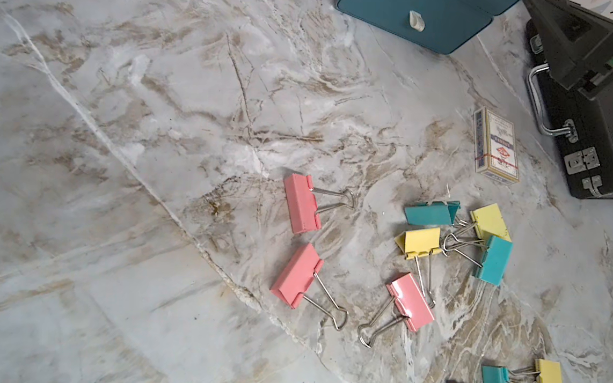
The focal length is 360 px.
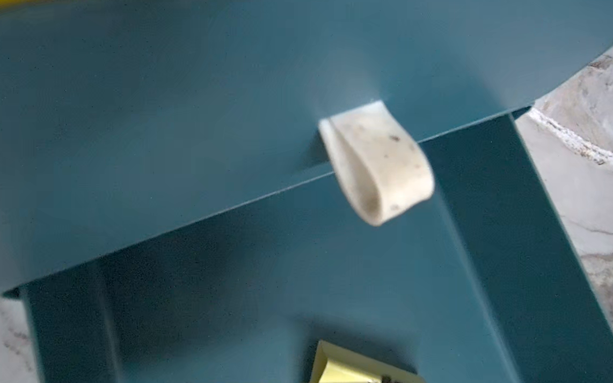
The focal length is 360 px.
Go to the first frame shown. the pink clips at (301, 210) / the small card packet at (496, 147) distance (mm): 308
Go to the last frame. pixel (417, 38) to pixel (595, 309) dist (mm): 128
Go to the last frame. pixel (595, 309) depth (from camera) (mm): 132
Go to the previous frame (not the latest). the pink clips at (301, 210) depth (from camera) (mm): 332
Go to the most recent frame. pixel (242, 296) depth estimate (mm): 166
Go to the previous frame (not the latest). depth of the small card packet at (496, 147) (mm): 492
